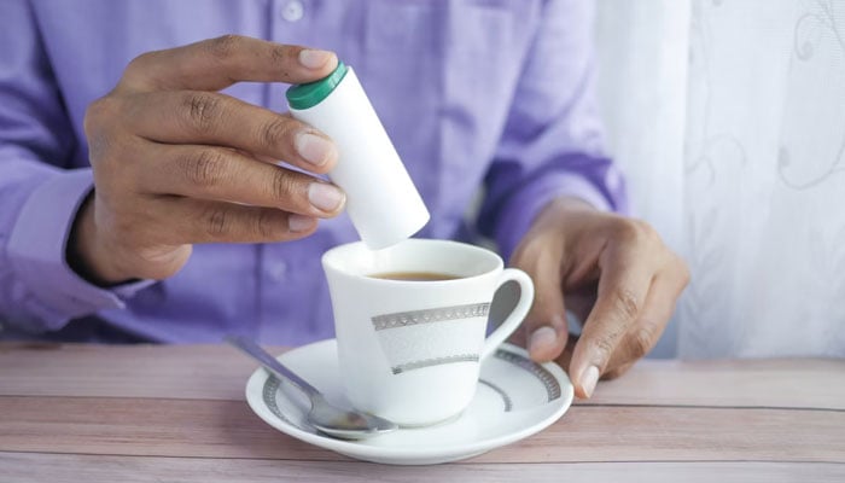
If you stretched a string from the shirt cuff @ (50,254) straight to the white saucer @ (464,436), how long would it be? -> approx. 269 mm
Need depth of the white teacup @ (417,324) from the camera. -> approx. 528 mm
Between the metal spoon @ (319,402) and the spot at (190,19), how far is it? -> approx. 324 mm
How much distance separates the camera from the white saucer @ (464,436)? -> approx. 536 mm
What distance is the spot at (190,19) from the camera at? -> approx. 779 mm
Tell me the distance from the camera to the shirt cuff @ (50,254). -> approx. 670 mm
